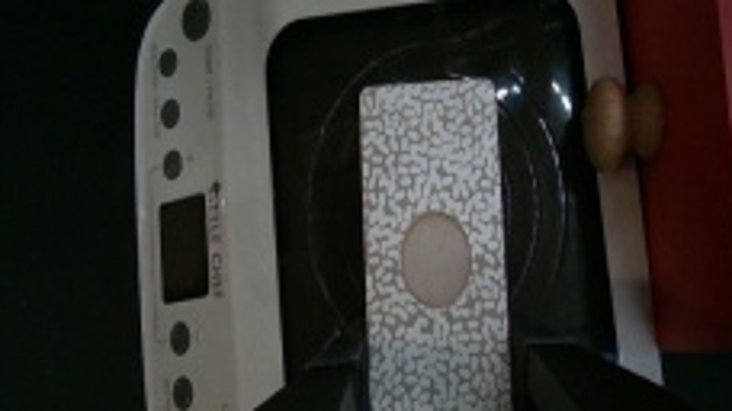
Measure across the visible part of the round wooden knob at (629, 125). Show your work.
Physical size: about 2.4 cm
Edges: (582, 125), (662, 125)
Size in pixels = 662 - 582 = 80 px
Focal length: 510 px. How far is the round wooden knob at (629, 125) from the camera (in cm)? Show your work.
Distance from the camera = focal length * physical size / size in pixels = 510 * 2.4 / 80 = 15.3 cm
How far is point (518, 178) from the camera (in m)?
0.179
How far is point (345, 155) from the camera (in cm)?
18.3
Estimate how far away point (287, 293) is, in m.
0.178
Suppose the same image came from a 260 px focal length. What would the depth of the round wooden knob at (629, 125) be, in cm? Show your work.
Distance from the camera = focal length * physical size / size in pixels = 260 * 2.4 / 80 = 7.8 cm
